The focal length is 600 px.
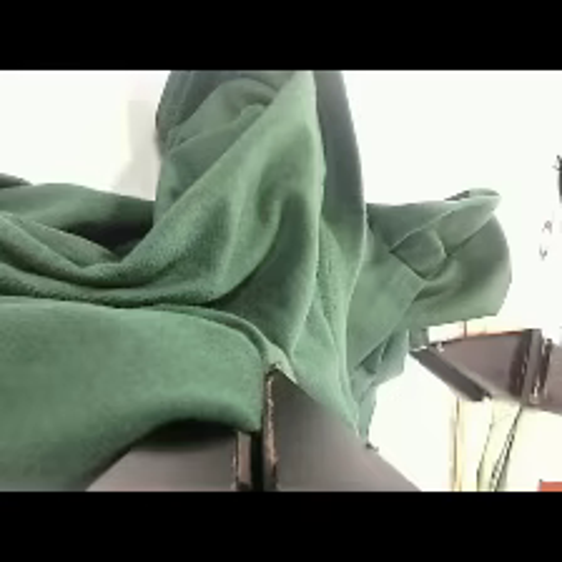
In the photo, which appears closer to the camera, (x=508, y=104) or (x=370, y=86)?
(x=370, y=86)

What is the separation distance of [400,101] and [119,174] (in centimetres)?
26.4

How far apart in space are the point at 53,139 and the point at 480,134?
0.462 m

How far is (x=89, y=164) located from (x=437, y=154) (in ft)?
1.144

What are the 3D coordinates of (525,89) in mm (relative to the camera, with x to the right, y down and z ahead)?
(292, -224, 668)

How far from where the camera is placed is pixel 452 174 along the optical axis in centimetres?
54.2

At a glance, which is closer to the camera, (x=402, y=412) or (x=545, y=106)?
(x=402, y=412)

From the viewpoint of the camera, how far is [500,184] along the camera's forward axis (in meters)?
0.643

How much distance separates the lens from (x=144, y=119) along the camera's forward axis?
0.268 meters

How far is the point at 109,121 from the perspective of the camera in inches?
10.00

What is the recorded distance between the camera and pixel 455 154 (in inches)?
21.32

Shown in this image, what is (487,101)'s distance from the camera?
58.6 centimetres

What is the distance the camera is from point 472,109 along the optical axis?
55.9 centimetres

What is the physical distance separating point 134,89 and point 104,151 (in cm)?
3.2

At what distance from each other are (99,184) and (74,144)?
20 mm

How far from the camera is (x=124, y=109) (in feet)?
0.849

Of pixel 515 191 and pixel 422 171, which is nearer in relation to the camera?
pixel 422 171

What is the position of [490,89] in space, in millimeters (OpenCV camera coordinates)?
(223, -197, 589)

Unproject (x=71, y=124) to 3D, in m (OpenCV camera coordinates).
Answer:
(-0.076, -0.067, 0.241)

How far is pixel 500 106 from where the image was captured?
61.5 centimetres

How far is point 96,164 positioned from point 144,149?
26 mm
